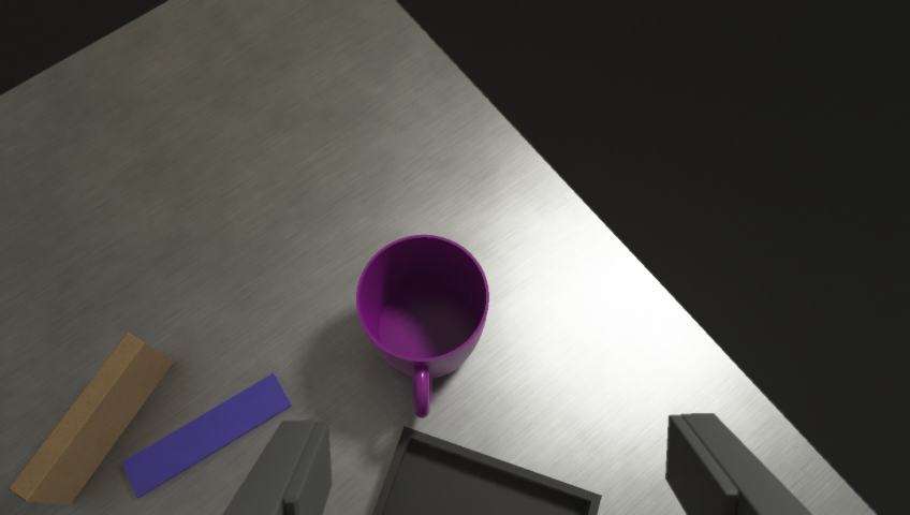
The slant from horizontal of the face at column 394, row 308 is 0°.
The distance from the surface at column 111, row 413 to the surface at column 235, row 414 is 76 mm.
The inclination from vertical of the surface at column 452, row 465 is 90°.
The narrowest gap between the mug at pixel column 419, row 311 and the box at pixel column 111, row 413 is 137 mm.
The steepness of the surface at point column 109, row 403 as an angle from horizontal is 90°.
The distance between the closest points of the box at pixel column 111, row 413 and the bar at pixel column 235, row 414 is 14 mm.
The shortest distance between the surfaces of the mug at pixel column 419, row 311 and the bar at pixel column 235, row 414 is 70 mm.
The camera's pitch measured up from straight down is 21°.
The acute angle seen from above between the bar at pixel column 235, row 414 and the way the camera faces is 58°.
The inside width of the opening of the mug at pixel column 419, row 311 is 77 mm.
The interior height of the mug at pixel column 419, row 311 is 72 mm.
